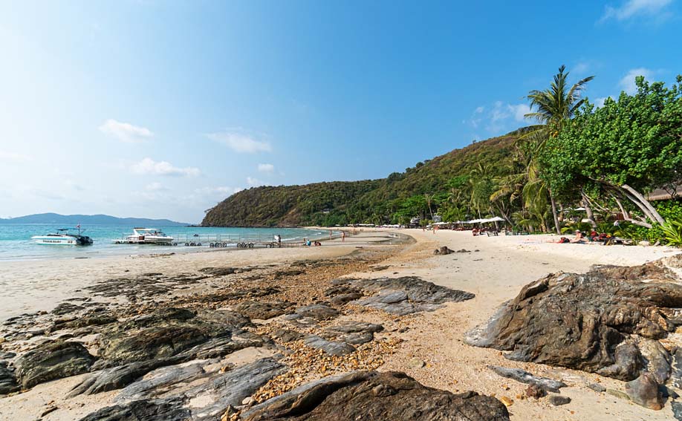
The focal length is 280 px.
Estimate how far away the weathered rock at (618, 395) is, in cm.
375.3
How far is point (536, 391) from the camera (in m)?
3.814
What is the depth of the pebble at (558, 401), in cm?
367.0
